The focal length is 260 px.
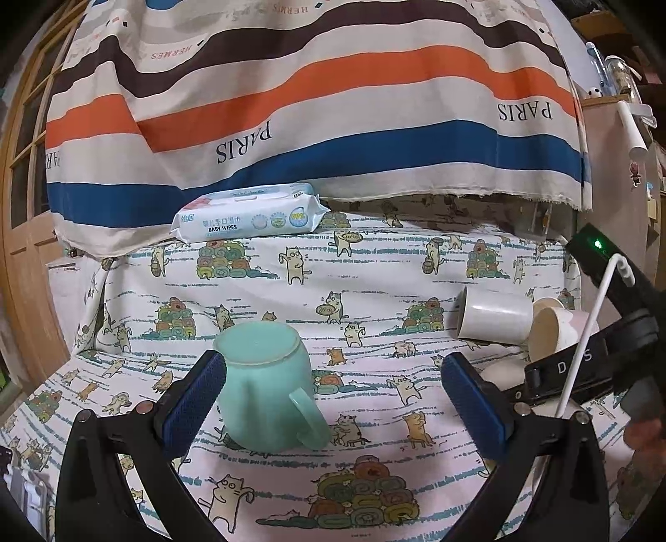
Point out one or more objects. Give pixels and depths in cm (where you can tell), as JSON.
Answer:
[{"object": "wooden door", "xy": [21, 209]}, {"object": "hanging striped cloth", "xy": [312, 92], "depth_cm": 32.0}, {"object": "mint green cup", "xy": [267, 388], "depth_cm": 16.3}, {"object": "cat-print cloth", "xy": [375, 284], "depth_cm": 35.5}]

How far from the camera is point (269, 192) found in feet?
1.107

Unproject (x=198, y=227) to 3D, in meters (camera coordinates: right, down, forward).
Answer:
(-0.178, -0.068, 0.306)

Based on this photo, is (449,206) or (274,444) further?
(449,206)

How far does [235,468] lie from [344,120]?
44.1cm

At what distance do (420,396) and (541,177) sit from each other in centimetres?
40.1

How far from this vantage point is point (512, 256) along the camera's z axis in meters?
0.372

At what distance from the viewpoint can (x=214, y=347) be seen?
0.583ft

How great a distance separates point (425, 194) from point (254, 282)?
38.4 centimetres

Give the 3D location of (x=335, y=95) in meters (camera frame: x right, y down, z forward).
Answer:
(0.006, -0.279, 0.319)

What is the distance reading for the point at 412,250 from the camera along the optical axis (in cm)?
34.7

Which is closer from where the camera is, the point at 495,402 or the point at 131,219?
the point at 495,402

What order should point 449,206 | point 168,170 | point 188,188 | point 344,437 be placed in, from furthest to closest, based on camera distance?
point 449,206 > point 188,188 > point 168,170 > point 344,437

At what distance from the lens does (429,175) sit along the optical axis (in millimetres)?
341

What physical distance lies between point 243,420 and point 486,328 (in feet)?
1.065

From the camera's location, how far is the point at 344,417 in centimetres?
21.9

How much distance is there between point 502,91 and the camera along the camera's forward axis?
0.297m

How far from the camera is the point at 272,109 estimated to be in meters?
0.342
